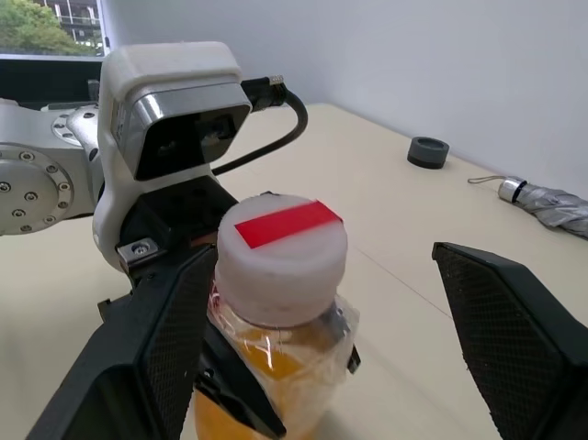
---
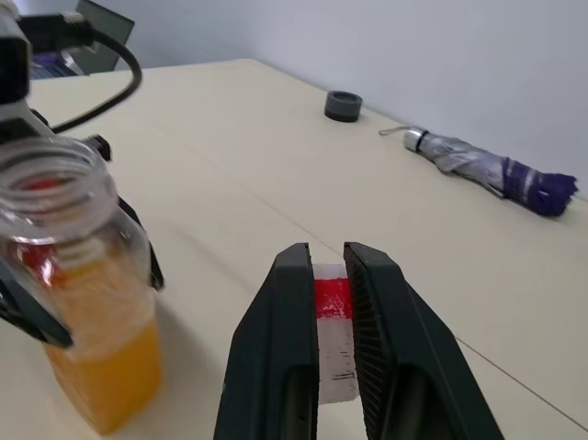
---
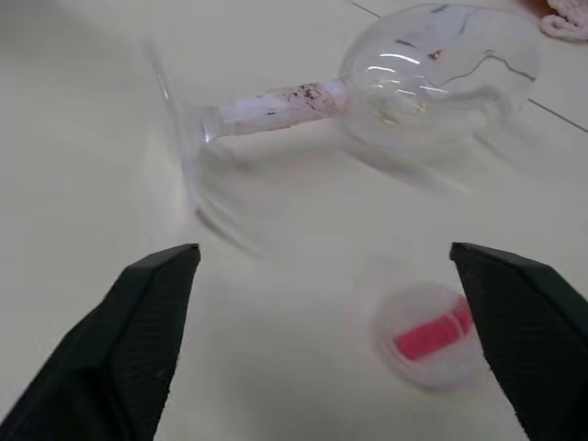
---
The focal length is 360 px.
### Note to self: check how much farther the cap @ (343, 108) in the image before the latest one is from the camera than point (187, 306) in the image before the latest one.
35.1cm

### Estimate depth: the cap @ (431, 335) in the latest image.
15.4cm

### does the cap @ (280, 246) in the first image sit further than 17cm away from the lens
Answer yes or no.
No

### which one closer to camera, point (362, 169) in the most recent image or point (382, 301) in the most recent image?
Point (382, 301) in the most recent image

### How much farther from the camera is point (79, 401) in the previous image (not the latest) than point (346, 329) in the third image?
4.1cm

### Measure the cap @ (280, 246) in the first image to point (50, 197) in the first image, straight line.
16.0cm

